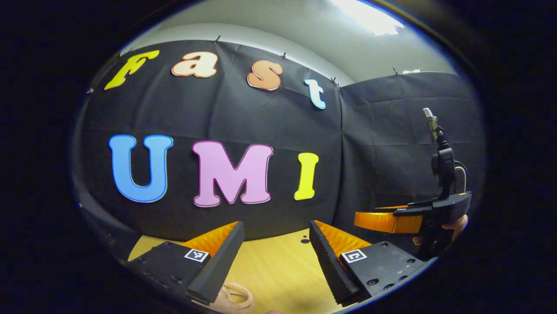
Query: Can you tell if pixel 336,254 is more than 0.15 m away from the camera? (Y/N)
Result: N.
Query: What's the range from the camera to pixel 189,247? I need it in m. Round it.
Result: Approx. 0.07 m.
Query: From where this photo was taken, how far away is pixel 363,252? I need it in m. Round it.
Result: Approx. 0.06 m.
